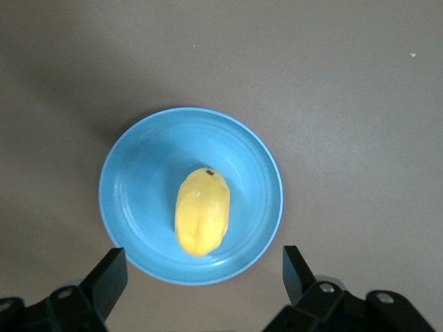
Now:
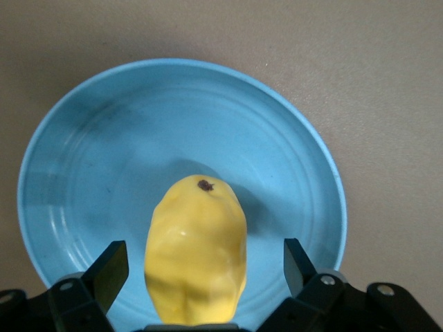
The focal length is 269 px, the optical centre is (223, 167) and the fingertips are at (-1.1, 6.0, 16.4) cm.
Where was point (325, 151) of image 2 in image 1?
[272, 161]
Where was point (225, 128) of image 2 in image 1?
[220, 145]
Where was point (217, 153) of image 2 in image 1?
[214, 158]
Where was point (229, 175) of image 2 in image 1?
[220, 171]
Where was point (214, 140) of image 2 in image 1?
[213, 151]
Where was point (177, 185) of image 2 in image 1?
[195, 172]
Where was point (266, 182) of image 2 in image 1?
[241, 176]
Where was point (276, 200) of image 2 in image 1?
[246, 187]
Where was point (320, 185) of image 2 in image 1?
[270, 179]
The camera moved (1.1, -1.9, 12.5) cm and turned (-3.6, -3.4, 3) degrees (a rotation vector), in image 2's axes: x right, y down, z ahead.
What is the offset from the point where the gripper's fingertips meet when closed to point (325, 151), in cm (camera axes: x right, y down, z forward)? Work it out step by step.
Match in image 1: (272, 161)
Lens distortion: small
With the camera's turn undone = (272, 161) rotated by (3.6, 3.4, -3) degrees = (288, 141)
Shift in x = 288 - 325 = -37 px
Pixels from centre = 288 - 223 = 65 px
Depth = (focal length * move right - pixels from centre * move ahead) / shift = (269 * 1.1 - 65 * 12.5) / (-37) = (295.9 - 812.5) / (-37) = -516.6 / (-37) = 14.0 cm
Right of the camera = (x - centre x) * depth / focal length = (325 - 223) * 14.0 / 269 = 5.3 cm
Down from the camera = (y - centre y) * depth / focal length = (151 - 167) * 14.0 / 269 = -0.8 cm
From the fingertips = (right, down, depth) - fingertips = (5.3, -0.8, 14.0) - (-1.1, 6.0, 16.4) = (6.4, -6.8, -2.4) cm
Between the fingers? no
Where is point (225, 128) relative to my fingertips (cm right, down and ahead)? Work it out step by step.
Match in image 1: (220, 145)
Lens distortion: small
With the camera's turn undone = (220, 145) rotated by (3.6, 3.4, -3) degrees = (234, 128)
Shift in x = 234 - 225 = 9 px, too small to triangulate
Depth ≈ 15.8 cm
Right of the camera = (x - centre x) * depth / focal length = (225 - 223) * 15.8 / 269 = 0.1 cm
Down from the camera = (y - centre y) * depth / focal length = (128 - 167) * 15.8 / 269 = -2.3 cm
From the fingertips = (right, down, depth) - fingertips = (0.1, -2.3, 15.8) - (-1.1, 6.0, 16.4) = (1.2, -8.3, -0.6) cm
Between the fingers? no
